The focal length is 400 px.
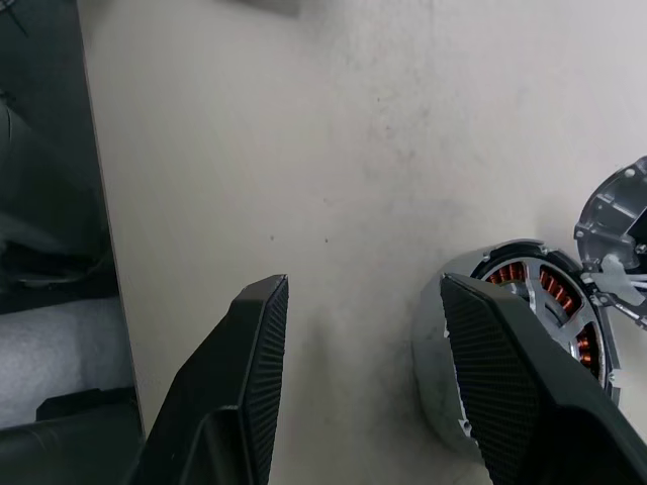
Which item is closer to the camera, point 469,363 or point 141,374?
point 469,363

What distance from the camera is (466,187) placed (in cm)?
20.4

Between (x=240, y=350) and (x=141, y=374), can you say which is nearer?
(x=240, y=350)

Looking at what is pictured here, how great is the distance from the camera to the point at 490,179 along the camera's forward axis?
213 millimetres

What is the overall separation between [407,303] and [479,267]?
35 mm

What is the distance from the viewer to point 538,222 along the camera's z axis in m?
0.220

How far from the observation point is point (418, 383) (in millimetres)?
163

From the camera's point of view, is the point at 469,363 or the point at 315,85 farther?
the point at 315,85

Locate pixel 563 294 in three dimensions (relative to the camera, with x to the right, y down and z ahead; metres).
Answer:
(0.095, 0.021, 0.155)

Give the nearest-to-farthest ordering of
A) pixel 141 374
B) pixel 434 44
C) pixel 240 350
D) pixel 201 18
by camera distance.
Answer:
pixel 240 350, pixel 141 374, pixel 201 18, pixel 434 44

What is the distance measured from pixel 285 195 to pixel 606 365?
14.0cm

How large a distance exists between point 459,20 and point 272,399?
0.783 ft

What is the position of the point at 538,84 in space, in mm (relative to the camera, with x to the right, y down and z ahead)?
(135, -99, 246)

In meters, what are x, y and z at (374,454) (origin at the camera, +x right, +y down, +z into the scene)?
(0.020, 0.080, 0.148)

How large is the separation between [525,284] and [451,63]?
0.439ft

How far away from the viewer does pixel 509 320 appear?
0.071 meters

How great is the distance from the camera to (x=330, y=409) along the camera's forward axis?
0.146m

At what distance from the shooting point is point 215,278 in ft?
0.471

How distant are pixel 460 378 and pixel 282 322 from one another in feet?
0.140

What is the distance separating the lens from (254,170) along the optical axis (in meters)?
0.160

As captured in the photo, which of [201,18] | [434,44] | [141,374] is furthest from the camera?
[434,44]

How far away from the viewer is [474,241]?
19.9cm

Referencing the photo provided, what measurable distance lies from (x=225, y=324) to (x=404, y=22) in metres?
0.201
